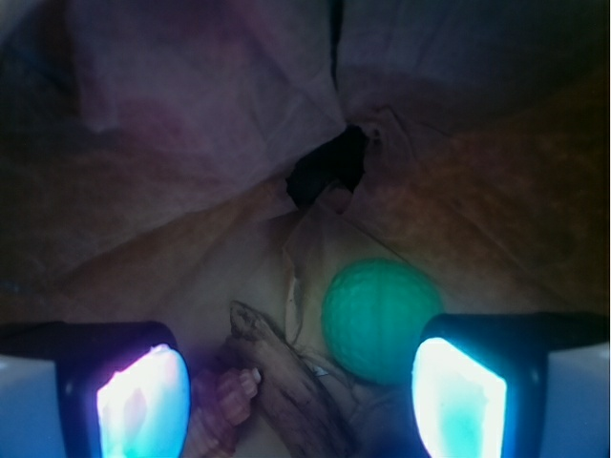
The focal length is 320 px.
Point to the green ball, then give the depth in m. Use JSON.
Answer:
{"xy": [377, 320], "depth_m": 0.087}

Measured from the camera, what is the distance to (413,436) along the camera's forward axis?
10.6cm

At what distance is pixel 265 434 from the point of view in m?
0.10

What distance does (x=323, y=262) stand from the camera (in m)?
0.12

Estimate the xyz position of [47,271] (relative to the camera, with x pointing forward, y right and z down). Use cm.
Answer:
(7.5, -6.1, 0.9)

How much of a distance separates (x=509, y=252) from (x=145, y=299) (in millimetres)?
126

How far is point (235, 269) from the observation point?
4.93 inches

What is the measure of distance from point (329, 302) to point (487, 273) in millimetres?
65

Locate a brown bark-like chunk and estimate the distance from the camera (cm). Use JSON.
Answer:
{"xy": [287, 373], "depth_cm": 10.3}

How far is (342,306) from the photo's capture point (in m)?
0.09

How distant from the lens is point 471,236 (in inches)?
4.31

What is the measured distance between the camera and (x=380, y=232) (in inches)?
4.85

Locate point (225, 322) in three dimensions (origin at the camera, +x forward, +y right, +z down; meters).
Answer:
(0.118, -0.024, 0.034)

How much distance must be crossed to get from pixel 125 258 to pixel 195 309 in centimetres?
3.3

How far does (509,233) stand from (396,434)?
0.255 ft

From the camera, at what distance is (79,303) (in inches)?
3.74

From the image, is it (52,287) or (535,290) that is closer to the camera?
(52,287)

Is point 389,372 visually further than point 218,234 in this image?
No
